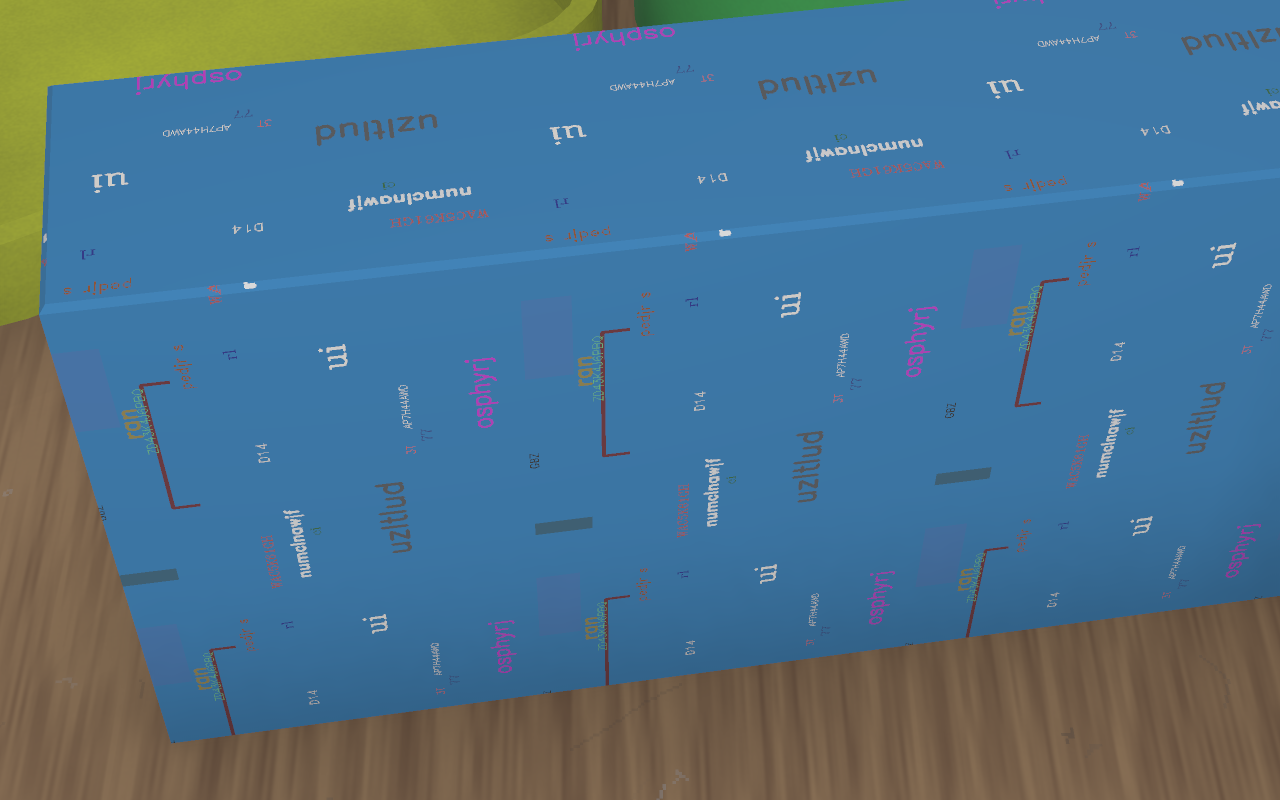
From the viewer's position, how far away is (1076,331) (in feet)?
0.872

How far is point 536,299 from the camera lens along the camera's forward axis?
9.68 inches

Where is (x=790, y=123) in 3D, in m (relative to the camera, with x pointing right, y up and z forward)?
(0.018, 0.034, 0.255)

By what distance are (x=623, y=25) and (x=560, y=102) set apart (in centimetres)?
15.8

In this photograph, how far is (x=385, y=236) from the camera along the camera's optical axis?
0.242 m

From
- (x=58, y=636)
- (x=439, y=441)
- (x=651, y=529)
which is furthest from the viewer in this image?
(x=58, y=636)

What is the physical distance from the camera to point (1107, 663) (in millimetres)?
313

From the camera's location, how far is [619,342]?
0.832 feet

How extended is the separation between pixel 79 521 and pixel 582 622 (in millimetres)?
88

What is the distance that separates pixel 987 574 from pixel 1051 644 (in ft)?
0.066

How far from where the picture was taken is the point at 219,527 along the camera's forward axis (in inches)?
10.54

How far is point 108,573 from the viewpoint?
32.4 cm

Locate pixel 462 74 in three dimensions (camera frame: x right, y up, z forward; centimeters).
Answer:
(-2.2, 4.0, 26.1)

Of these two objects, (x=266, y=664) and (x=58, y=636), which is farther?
(x=58, y=636)

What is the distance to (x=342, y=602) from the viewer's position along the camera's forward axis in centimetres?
28.4

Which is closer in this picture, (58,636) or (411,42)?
(58,636)

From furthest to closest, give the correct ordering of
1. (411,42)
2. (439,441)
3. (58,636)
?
(411,42)
(58,636)
(439,441)

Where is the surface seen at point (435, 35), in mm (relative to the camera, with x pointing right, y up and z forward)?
(-39, 70, 404)

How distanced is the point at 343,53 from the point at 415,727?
0.150 metres

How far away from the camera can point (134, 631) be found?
31.6 cm

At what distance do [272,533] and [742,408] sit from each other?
0.063 metres

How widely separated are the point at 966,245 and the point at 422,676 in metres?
0.104
